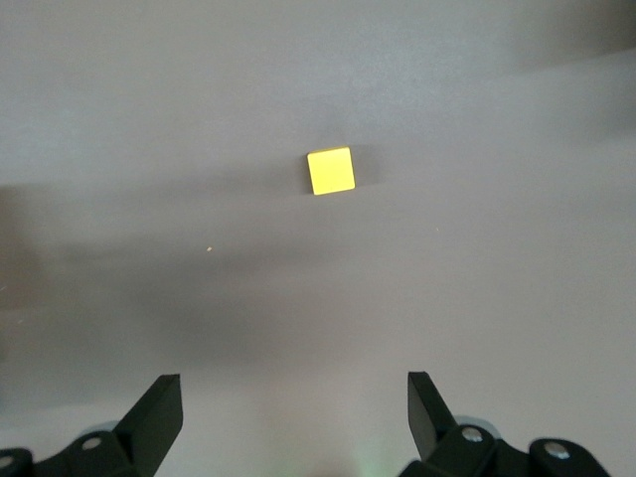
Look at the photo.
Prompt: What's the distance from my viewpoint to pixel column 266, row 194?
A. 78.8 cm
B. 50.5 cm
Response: B

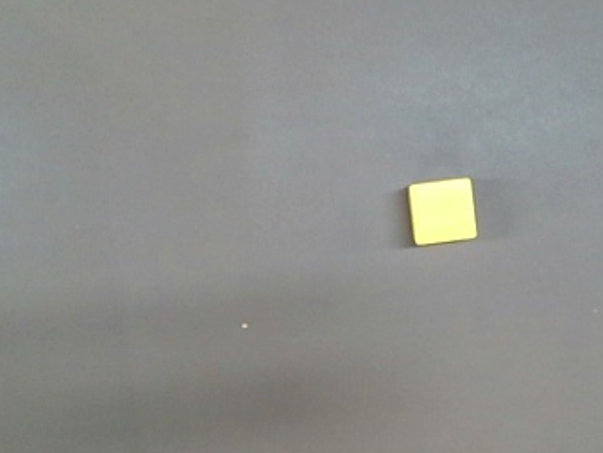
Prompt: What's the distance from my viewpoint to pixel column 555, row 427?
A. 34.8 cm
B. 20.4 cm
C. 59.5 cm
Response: C

